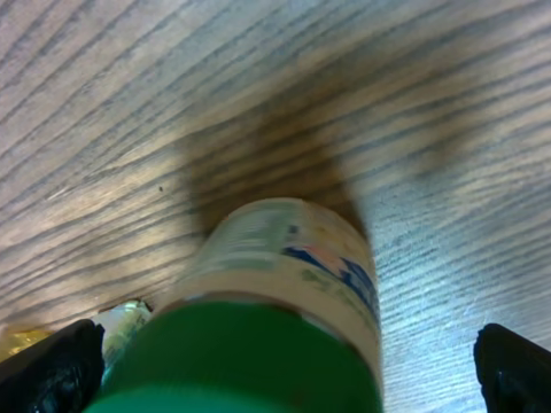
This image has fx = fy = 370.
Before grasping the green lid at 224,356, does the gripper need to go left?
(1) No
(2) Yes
(2) Yes
